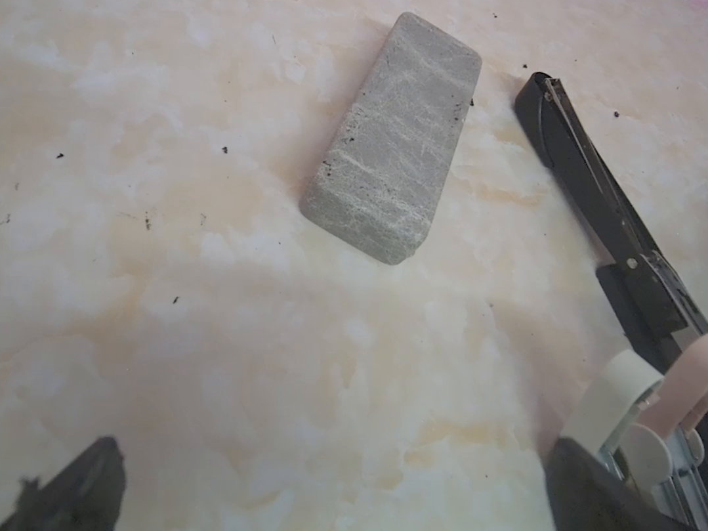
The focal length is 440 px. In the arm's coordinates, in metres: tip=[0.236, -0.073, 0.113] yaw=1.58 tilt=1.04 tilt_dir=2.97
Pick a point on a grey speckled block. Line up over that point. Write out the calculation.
Grey speckled block: pixel (371, 197)
Where the gripper would land: (249, 480)
Offset right in the picture ≈ 0.045 m
Offset up in the picture ≈ 0.115 m
Picture right, in the arm's axes = (cos(yaw), sin(yaw)) = (cos(1.58), sin(1.58)) = (-0.009, 1.000)
Picture up, in the arm's axes = (-sin(yaw), cos(yaw)) = (-1.000, -0.009)
Move = offset right × picture right + offset up × picture up = 0.045 × (-0.009, 1.000) + 0.115 × (-1.000, -0.009) = (-0.115, 0.044) m
New position = tip + move = (0.236, -0.073) + (-0.115, 0.044) = (0.121, -0.029) m
Distance to move = √((-0.115)² + 0.044²) = 0.123 m
Lined up before moving (within 0.02 m)? 0.123 ≥ 0.02, so no
